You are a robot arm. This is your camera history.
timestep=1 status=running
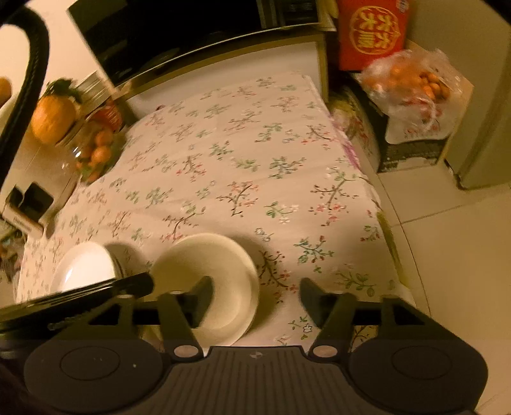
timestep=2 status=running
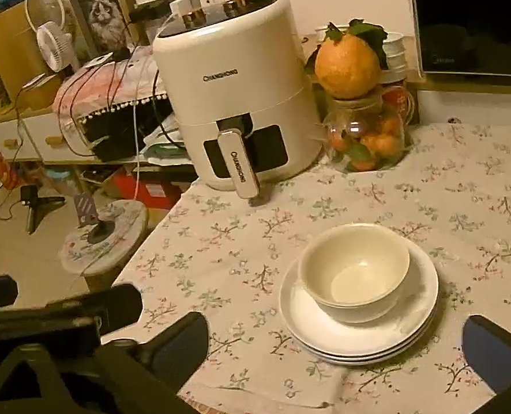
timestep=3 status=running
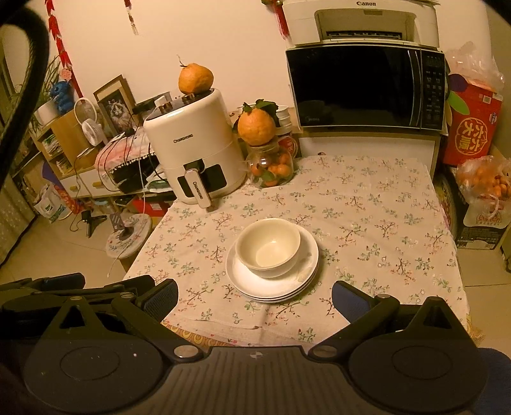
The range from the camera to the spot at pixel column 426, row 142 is 59 cm.
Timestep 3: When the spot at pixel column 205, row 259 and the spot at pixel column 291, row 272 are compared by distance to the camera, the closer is the spot at pixel column 291, row 272.
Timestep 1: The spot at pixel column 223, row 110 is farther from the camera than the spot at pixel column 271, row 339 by 20 cm.
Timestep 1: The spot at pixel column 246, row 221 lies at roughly 29 cm from the camera.
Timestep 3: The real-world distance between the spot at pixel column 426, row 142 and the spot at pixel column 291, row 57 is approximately 50 cm.
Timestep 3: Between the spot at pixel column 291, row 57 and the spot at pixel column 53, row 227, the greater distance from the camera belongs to the spot at pixel column 53, row 227.
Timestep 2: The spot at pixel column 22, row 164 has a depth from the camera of 178 cm.
